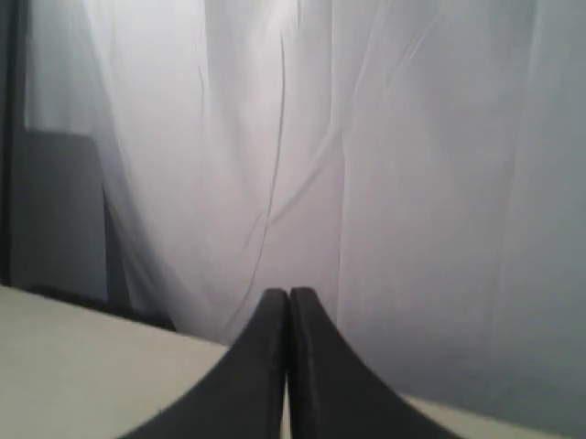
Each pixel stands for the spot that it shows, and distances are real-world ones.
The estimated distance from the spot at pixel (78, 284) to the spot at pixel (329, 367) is 123.0 cm.
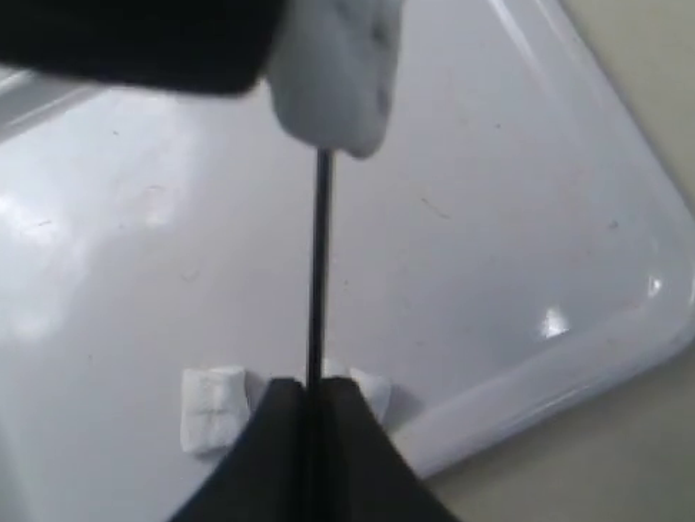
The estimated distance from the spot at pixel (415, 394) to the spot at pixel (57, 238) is 14.4 cm.
